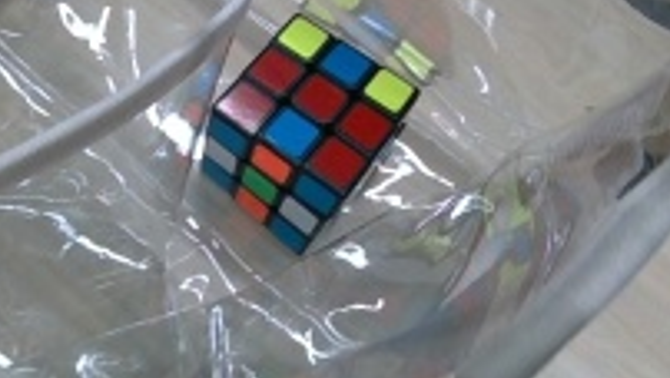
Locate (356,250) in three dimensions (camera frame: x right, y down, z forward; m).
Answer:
(0.008, 0.024, 0.295)

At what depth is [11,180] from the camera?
0.27 metres

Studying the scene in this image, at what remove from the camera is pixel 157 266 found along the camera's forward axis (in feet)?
0.90

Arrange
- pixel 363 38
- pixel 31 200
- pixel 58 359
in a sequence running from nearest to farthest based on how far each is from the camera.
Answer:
pixel 58 359 → pixel 31 200 → pixel 363 38

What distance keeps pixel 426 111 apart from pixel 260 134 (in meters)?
0.11

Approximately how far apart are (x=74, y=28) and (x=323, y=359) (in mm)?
179

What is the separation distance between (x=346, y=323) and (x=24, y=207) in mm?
132

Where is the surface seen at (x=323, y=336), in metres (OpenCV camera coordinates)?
(-0.005, 0.055, 0.277)

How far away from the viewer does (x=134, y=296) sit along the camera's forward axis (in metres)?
0.27

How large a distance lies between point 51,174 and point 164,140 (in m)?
0.05

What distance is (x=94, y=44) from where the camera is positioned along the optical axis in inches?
12.15

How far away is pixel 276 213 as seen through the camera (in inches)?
10.90

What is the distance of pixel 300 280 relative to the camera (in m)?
0.28

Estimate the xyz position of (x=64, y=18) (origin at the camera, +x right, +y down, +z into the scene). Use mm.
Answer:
(-122, -77, 311)

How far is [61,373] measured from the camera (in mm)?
250

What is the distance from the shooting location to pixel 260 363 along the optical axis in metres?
0.27

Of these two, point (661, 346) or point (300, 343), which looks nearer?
point (300, 343)

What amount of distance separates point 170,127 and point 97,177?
3.8 cm

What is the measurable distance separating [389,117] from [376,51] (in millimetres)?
92

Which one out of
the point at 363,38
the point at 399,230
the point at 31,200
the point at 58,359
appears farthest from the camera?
the point at 363,38

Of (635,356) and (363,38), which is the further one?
(363,38)

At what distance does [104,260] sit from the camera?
0.887 ft
